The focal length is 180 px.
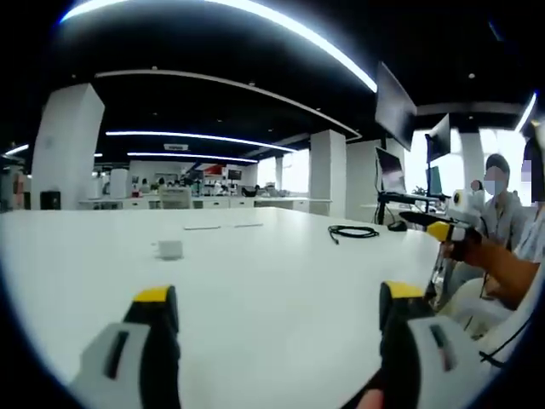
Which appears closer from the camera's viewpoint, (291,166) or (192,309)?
(192,309)

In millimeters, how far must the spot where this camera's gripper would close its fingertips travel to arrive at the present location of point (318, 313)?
95

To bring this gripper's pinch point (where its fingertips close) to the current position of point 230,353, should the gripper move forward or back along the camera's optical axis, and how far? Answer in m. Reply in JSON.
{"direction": "back", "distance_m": 0.020}

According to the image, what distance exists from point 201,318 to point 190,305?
0.028 m

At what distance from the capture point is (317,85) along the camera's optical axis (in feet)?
8.822

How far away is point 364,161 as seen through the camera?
5.114 metres

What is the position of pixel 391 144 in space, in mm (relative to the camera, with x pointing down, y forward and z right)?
(-1749, 4262, 3392)

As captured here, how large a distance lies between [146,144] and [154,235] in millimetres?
6500

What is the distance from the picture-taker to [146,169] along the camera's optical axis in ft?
17.786

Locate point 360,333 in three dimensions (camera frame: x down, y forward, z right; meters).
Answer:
(0.124, 0.124, 0.081)

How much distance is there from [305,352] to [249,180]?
6534mm

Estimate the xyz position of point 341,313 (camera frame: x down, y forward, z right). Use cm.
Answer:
(12.1, 16.1, 7.3)

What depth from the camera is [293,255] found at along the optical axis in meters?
0.365

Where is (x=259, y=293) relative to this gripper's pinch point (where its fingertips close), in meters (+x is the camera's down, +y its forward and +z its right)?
(0.064, 0.085, -0.019)

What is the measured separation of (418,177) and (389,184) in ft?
14.001

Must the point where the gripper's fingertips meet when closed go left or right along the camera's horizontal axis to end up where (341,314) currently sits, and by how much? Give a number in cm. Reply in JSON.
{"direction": "right", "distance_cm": 7.4}

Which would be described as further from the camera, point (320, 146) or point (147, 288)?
point (320, 146)

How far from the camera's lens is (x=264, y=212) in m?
1.088

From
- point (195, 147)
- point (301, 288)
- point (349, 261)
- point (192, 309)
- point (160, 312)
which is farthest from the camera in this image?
point (195, 147)

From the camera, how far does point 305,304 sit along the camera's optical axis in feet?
0.609

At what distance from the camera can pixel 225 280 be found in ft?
0.775

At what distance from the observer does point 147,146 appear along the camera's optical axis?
5.011 m

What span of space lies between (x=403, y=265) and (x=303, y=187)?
588.3 cm

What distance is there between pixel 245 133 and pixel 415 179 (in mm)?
5059

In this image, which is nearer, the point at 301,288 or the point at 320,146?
the point at 301,288

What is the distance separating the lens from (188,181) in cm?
583.1

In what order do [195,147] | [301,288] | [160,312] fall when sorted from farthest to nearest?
[195,147]
[301,288]
[160,312]
